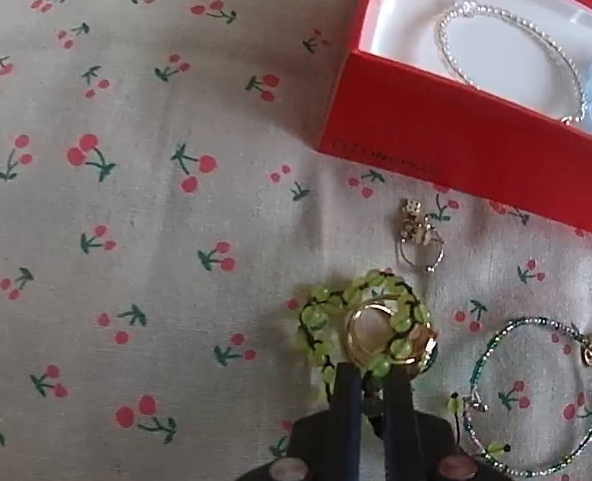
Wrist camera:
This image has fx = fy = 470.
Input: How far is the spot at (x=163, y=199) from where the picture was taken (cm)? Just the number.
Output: 14.5
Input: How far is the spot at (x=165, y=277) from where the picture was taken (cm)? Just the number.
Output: 13.9
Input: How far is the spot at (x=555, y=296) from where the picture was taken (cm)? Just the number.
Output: 15.6
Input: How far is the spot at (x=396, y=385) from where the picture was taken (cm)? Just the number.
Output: 10.2
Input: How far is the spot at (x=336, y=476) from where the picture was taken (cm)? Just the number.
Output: 7.5
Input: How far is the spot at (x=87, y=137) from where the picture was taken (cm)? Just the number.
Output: 14.7
